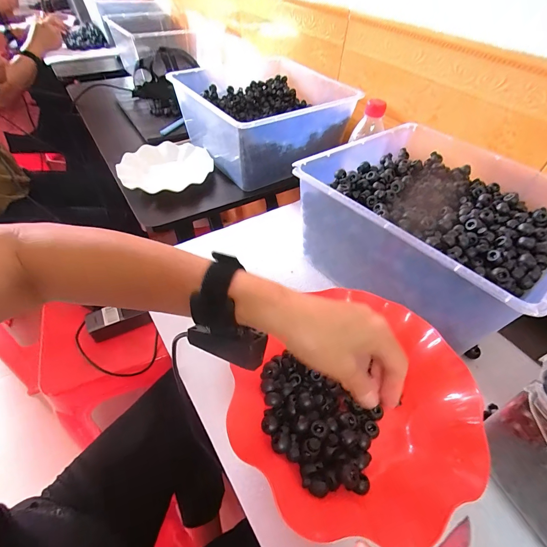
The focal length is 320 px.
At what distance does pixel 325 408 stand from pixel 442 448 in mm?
108

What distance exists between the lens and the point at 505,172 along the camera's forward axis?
0.464m

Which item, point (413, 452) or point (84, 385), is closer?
point (413, 452)

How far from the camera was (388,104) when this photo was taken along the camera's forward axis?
0.635m

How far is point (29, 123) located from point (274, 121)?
3.383 ft

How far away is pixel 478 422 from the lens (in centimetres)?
27.5

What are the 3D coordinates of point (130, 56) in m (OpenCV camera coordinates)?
(-0.466, -0.707, 1.028)

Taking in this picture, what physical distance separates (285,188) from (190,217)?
0.672 feet

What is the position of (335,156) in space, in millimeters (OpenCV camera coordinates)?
(87, -164, 442)

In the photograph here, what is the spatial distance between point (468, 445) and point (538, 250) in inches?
10.27

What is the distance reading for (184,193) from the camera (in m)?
0.595

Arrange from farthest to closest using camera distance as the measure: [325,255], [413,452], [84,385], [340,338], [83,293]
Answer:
[84,385]
[325,255]
[413,452]
[83,293]
[340,338]

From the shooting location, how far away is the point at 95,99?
83.9 cm

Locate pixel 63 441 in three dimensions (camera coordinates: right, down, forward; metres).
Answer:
(-0.693, 0.556, 1.043)

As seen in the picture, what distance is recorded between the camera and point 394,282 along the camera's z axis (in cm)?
36.5

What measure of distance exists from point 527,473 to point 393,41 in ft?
2.185

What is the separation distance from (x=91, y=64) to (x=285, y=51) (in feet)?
1.982

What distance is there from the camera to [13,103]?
990 millimetres

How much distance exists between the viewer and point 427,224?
1.241 feet

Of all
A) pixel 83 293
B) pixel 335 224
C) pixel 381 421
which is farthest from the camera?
pixel 335 224

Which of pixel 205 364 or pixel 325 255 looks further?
pixel 325 255

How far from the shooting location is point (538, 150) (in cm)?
45.4

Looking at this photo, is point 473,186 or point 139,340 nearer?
point 473,186
